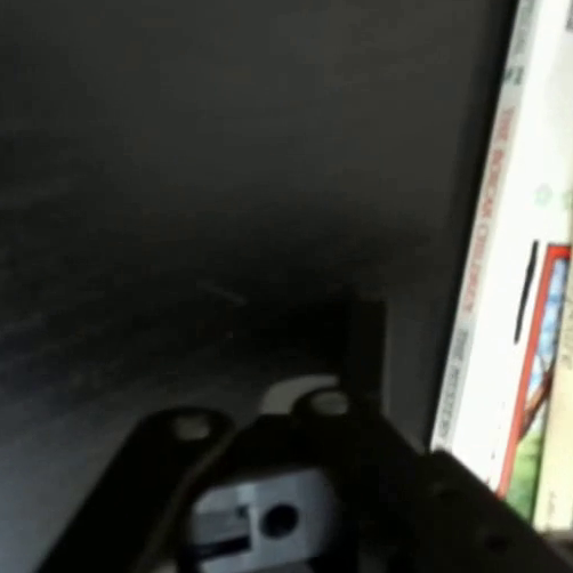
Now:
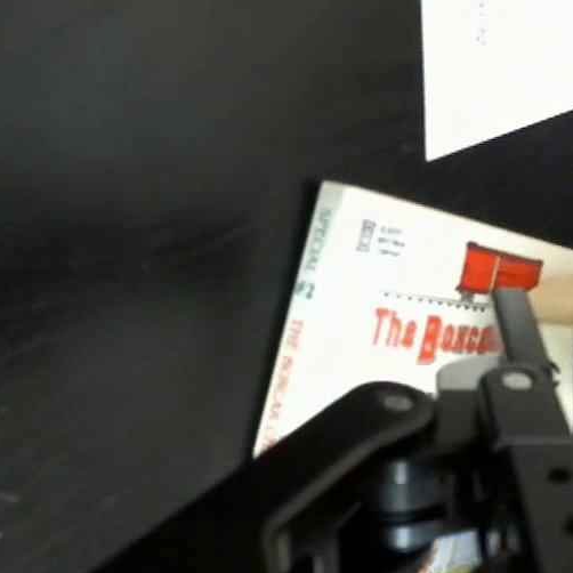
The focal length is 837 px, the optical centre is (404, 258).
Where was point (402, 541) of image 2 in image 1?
moved
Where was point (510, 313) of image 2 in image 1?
moved
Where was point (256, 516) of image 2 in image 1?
on the gripper
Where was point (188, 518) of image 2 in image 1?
on the gripper
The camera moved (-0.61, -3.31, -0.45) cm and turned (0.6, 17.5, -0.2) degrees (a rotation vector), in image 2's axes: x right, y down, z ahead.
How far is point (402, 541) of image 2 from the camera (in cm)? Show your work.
Same point in image 1: it moved, so can't triangulate
Estimated depth ≈ 12.1 cm
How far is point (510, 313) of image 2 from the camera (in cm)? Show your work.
Same point in image 1: it moved, so can't triangulate
Estimated depth ≈ 15.5 cm
